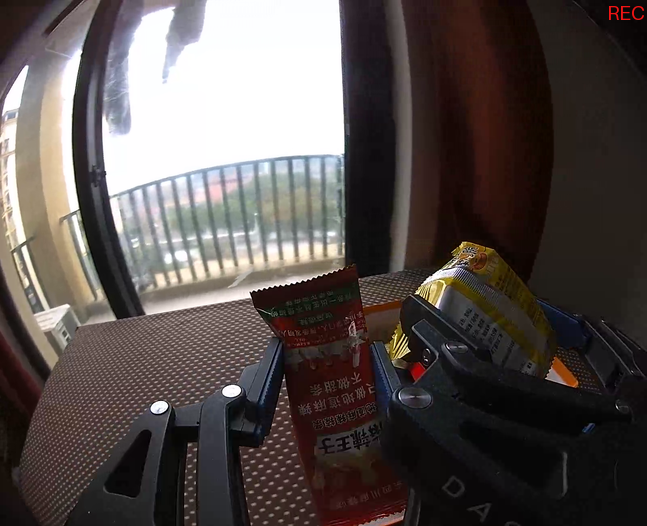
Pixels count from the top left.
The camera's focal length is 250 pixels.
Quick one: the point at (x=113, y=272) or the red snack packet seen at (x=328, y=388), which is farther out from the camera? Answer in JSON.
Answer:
{"estimate": "point at (x=113, y=272)"}
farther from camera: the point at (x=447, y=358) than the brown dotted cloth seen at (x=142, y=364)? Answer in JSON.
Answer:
{"estimate": false}
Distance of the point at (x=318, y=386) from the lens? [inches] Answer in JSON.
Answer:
{"estimate_in": 3.9}
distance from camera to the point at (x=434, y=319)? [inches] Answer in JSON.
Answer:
{"estimate_in": 4.4}
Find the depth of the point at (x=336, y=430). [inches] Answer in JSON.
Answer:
{"estimate_in": 3.7}
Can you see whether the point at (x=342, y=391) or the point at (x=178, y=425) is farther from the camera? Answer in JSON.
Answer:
{"estimate": "point at (x=342, y=391)"}
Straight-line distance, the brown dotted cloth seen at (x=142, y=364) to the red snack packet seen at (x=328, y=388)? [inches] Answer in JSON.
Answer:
{"estimate_in": 16.7}
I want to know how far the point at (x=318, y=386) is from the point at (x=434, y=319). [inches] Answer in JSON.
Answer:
{"estimate_in": 2.5}
